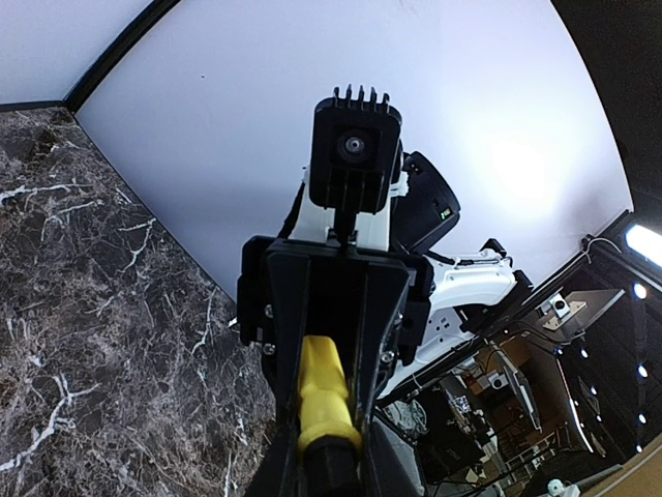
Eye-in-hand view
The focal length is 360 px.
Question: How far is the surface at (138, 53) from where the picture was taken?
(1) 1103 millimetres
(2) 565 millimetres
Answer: (2) 565 millimetres

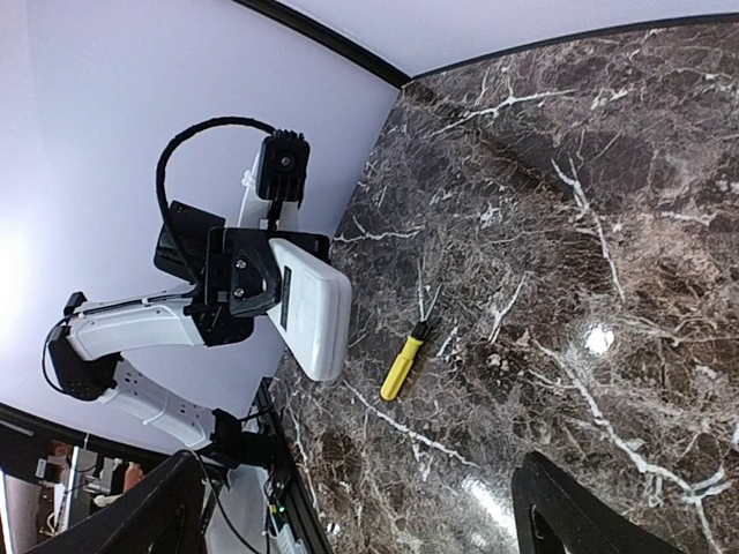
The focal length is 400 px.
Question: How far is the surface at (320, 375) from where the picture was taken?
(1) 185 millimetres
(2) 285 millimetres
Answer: (1) 185 millimetres

